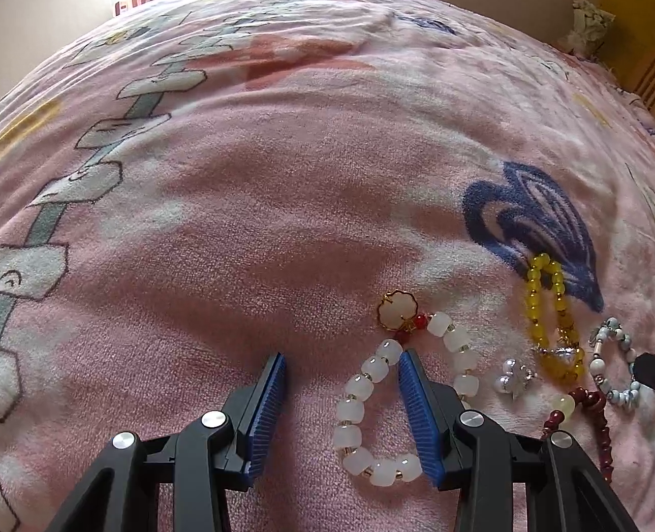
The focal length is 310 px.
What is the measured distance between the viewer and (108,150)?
0.526ft

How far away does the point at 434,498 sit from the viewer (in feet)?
0.277

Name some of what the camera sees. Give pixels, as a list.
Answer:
- white bead bracelet (358, 395)

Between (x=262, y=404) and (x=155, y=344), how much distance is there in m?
0.051

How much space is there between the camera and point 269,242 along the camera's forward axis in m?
0.132

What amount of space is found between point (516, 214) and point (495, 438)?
0.145 m

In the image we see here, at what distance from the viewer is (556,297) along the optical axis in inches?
5.46

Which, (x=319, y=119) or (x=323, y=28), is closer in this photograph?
(x=319, y=119)

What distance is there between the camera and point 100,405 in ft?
0.274

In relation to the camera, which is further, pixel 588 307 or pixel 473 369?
pixel 588 307

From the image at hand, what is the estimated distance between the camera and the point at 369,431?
0.322ft

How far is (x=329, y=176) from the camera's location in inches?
6.05

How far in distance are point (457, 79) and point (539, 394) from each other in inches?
12.02

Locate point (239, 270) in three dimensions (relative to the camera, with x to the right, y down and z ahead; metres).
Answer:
(-0.036, 0.001, 0.123)

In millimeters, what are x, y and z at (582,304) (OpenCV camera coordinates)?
(154, 20, 142)

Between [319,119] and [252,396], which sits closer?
[252,396]

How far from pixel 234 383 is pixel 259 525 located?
52 millimetres

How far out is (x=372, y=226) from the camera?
14.4 cm
